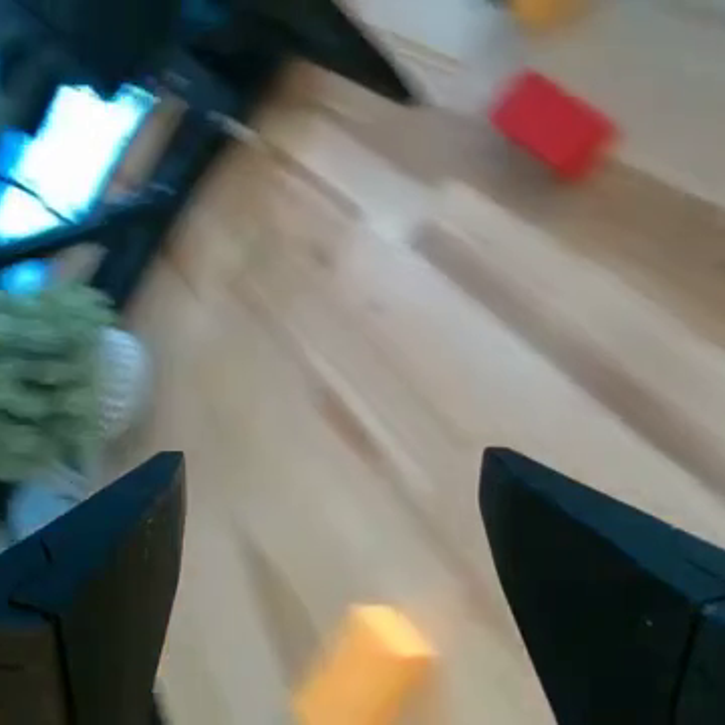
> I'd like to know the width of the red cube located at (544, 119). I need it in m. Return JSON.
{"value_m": 0.030}
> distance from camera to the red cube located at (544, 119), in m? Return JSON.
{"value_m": 0.305}
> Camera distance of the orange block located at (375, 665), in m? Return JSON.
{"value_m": 0.281}
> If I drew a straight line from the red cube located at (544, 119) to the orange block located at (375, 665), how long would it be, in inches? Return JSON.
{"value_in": 10.2}
